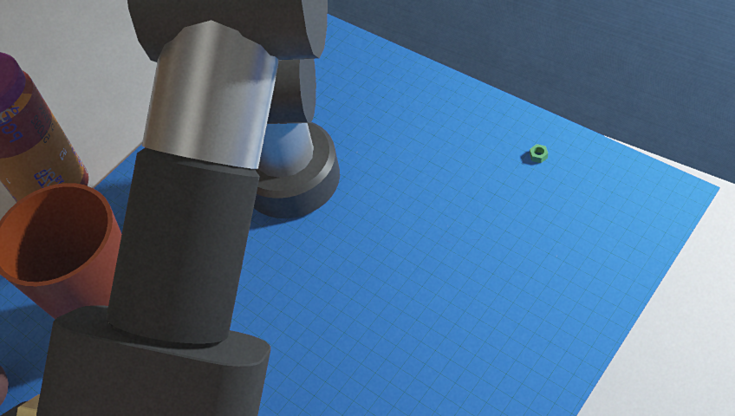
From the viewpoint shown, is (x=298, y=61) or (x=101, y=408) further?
(x=298, y=61)

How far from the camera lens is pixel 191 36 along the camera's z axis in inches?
12.49

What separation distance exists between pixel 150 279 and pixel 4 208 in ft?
1.46

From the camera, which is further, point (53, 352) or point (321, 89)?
point (321, 89)

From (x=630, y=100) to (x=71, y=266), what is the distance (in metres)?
0.72

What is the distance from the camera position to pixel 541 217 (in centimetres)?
63.9

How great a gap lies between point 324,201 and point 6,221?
0.755ft

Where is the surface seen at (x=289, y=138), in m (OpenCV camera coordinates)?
(-0.056, -0.050, 0.614)

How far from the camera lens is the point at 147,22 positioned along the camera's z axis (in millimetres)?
318

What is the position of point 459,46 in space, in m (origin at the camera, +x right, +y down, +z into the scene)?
(0.125, -0.220, 1.154)

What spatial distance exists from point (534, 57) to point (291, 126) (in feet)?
1.87

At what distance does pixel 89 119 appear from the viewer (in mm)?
756

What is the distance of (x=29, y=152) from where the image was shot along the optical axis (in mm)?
628

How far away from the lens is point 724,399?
21.50 inches

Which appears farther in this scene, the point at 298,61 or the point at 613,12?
the point at 613,12

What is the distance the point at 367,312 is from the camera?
1.996 ft

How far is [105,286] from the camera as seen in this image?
54.6cm
